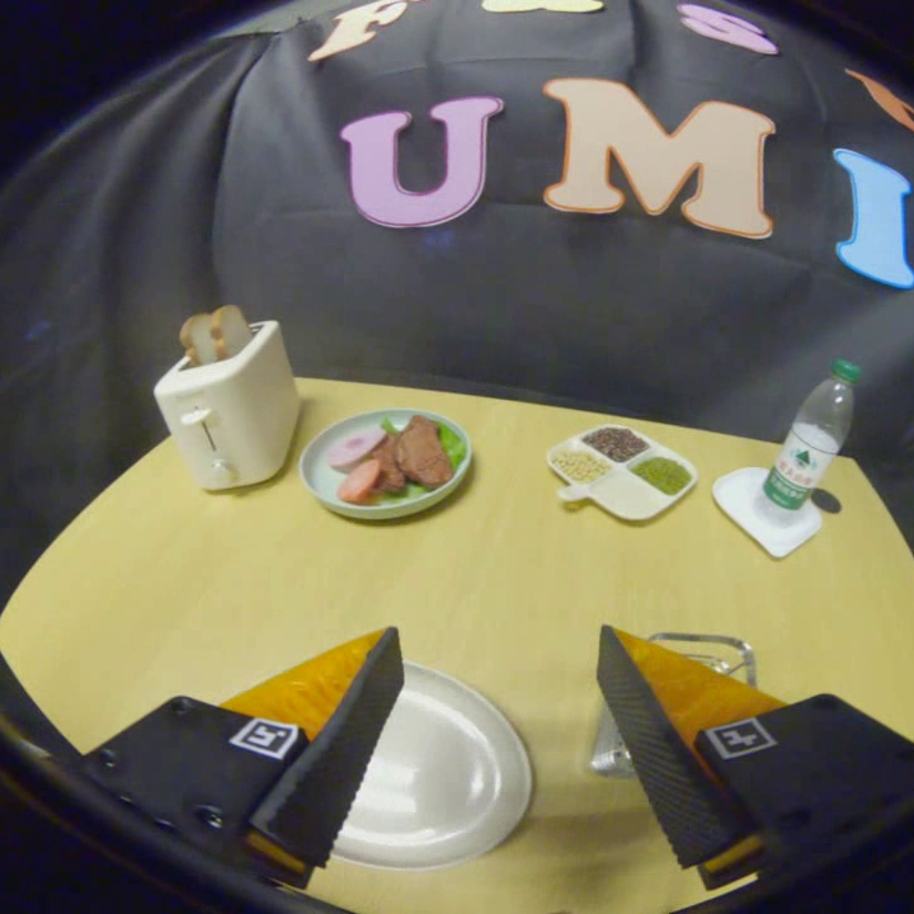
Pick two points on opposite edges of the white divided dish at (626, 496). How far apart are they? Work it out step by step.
Real size ≈ 17.6 cm
Edges: (549, 449), (686, 493)
Size in the image = sqrt((686 - 549)^2 + (493 - 449)^2) = 144 px
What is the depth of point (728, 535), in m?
0.406
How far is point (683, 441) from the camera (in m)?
0.567
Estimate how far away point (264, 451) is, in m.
0.441
